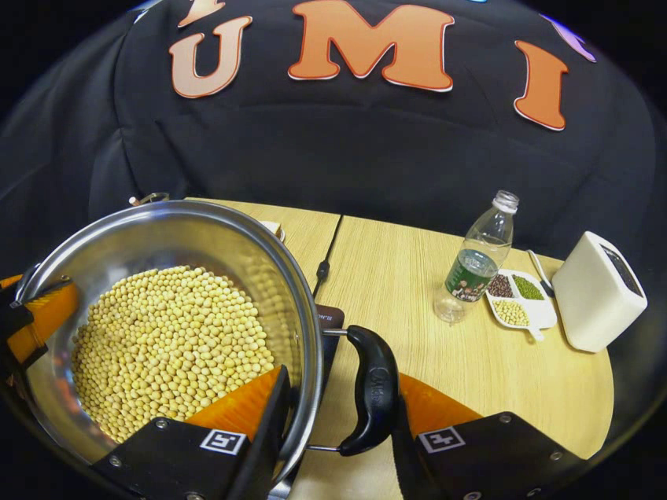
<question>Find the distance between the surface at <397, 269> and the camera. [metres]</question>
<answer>0.435 metres.</answer>
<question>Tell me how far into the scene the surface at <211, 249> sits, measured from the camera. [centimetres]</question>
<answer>18.2 centimetres.</answer>
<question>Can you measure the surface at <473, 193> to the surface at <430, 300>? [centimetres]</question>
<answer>35.9 centimetres.</answer>
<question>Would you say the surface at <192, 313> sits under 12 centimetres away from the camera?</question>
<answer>Nope.</answer>
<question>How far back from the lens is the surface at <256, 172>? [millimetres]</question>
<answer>609 millimetres.</answer>
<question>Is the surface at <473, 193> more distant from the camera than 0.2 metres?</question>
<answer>Yep.</answer>
